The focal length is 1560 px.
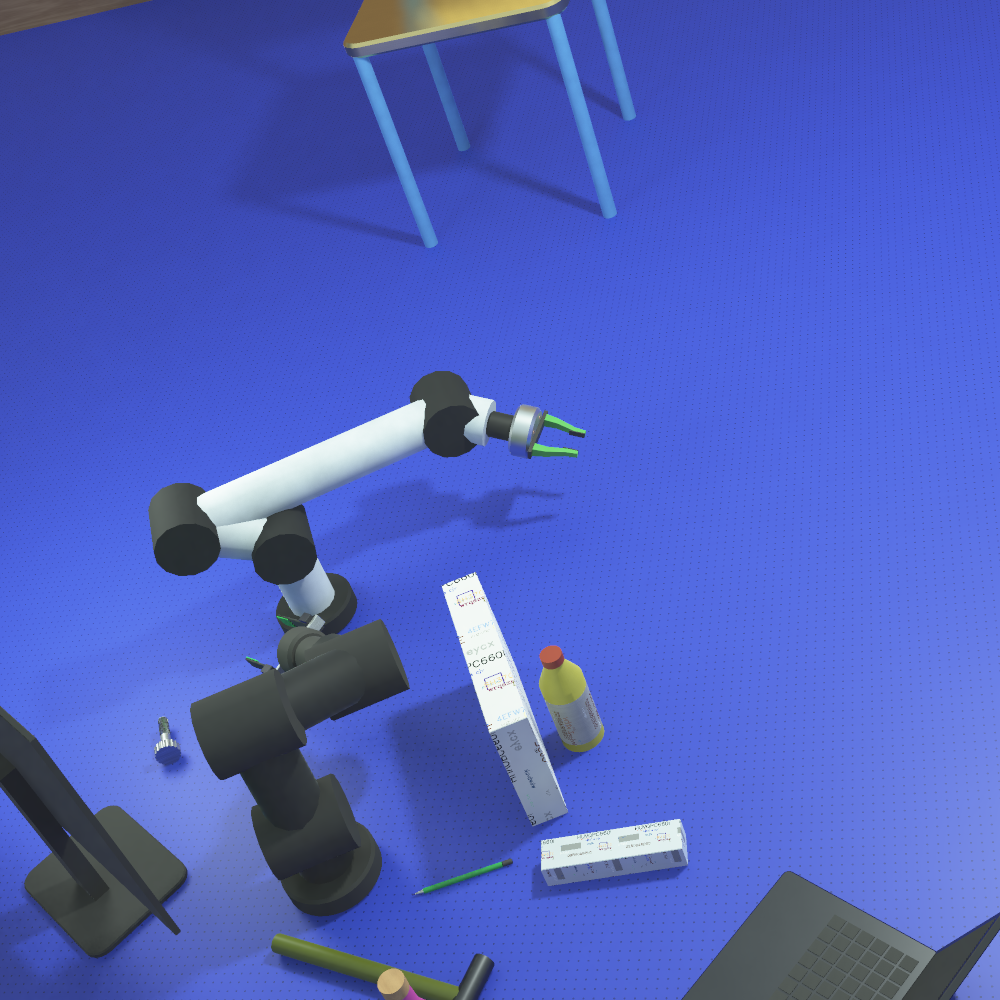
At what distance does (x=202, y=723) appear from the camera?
1.86 meters

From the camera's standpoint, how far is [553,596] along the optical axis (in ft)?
7.67

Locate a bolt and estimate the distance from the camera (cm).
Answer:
(166, 745), 229.1 cm

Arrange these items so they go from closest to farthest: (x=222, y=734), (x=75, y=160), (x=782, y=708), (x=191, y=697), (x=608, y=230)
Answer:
(x=222, y=734)
(x=782, y=708)
(x=191, y=697)
(x=608, y=230)
(x=75, y=160)

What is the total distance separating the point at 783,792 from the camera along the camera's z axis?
6.418ft

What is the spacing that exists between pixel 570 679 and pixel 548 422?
1.740 feet

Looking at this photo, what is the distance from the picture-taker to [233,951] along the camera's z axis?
2024 millimetres

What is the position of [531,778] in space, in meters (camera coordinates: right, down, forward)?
(0.040, 0.352, 1.976)

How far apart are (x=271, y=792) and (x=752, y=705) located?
0.64 meters

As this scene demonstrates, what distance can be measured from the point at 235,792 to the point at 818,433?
1.04 m

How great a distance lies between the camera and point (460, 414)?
2380 mm

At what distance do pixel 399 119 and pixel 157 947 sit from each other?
7.259 ft

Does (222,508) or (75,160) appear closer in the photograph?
(222,508)

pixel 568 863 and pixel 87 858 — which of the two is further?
pixel 87 858

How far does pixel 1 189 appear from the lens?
406.9 cm

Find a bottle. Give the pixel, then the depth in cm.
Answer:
(569, 701), 203.5 cm

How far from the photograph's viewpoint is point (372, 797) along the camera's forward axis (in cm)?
214.9

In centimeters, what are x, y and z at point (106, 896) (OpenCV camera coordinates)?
(-54.0, 54.4, 214.4)

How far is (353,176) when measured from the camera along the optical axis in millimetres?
3540
